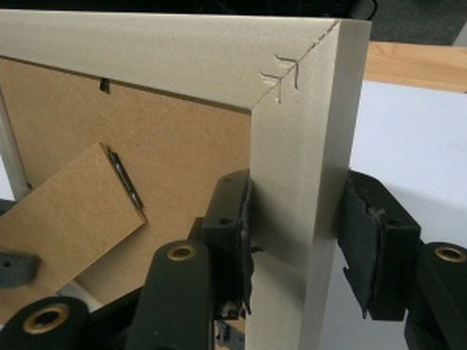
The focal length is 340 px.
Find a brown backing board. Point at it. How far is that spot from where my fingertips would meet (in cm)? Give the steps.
Where the fingertips would meet: at (288, 203), depth ≈ 11.2 cm
Brown backing board: at (77, 216), depth ≈ 17.5 cm
Forward = object depth - fingertip depth = 17.5 - 11.2 = 6.3 cm
Right of the fingertips ≈ -10.4 cm
Down from the fingertips ≈ 1.0 cm
Total distance = sqrt(forward^2 + right^2 + down^2) = sqrt(6.3^2 + (-10.4)^2 + 1.0^2) = 12.2 cm
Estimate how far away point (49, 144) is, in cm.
20.4
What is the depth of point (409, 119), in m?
0.289
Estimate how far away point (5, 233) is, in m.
0.185
